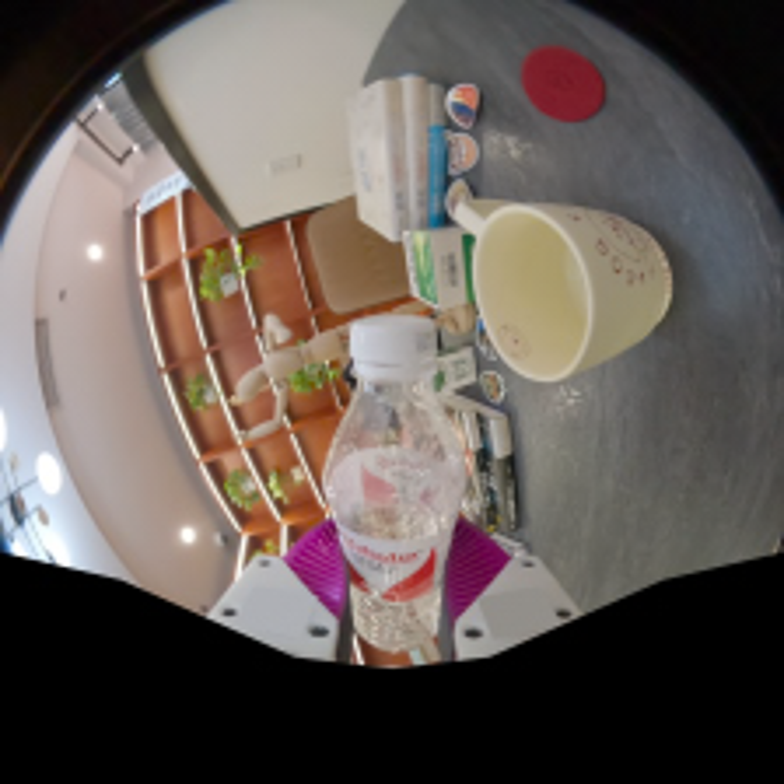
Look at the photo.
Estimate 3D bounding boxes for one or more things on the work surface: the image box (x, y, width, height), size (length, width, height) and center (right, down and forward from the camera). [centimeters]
1. cream mug: [455, 200, 217, 182]; [10.8, 8.7, 11.3]; [11.2, -6.8, 14.6] cm

